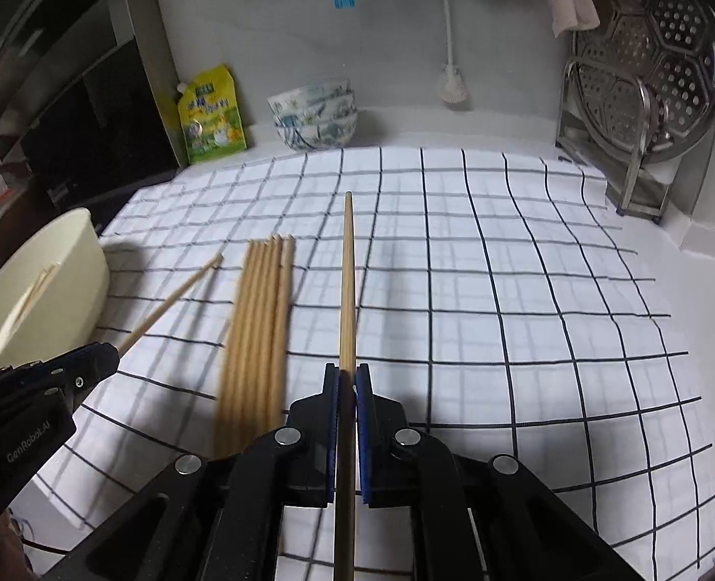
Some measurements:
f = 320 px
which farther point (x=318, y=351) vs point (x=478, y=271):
Point (x=478, y=271)
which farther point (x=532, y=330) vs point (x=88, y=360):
Point (x=532, y=330)
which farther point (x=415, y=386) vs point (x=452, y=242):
Point (x=452, y=242)
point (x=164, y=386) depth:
177 millimeters
